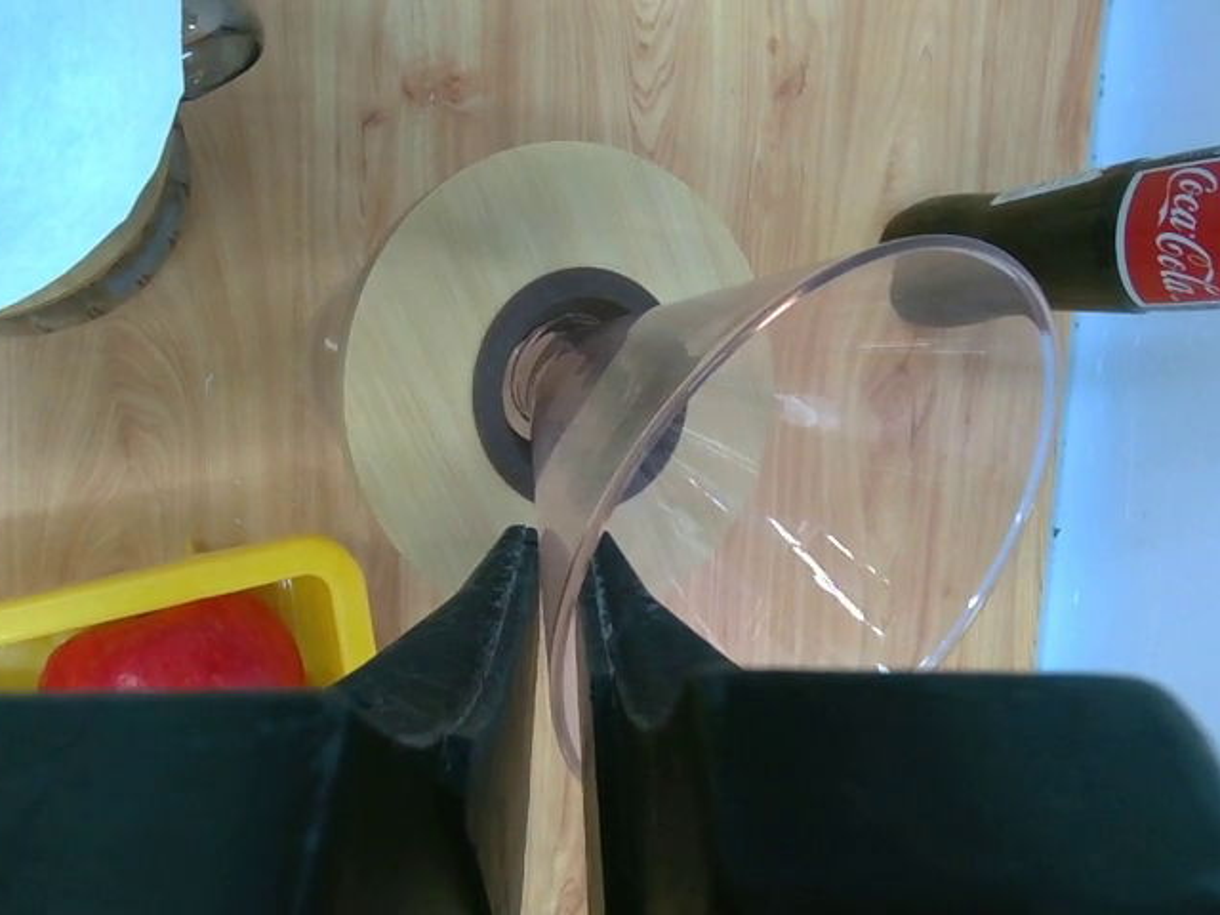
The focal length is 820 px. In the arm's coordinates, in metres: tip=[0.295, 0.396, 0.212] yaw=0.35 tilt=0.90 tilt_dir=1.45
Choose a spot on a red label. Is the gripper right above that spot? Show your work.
Red label: at (1186, 262)
Going straight down, the gripper lands at: (437, 514)
Offset right in the picture ≈ 0.294 m
Offset up in the picture ≈ 0.071 m
Picture right, in the arm's axes = (cos(yaw), sin(yaw)) = (cos(0.35), sin(0.35)) = (0.939, 0.343)
Picture up, in the arm's axes = (-sin(yaw), cos(yaw)) = (-0.343, 0.939)
Move = offset right × picture right + offset up × picture up = 0.294 × (0.939, 0.343) + 0.071 × (-0.343, 0.939) = (0.252, 0.168) m
New position = tip + move = (0.295, 0.396) + (0.252, 0.168) = (0.547, 0.564) m
Distance to move = √(0.252² + 0.168²) = 0.303 m
Lined up (within 0.02 m)? 0.303 ≥ 0.02, so no
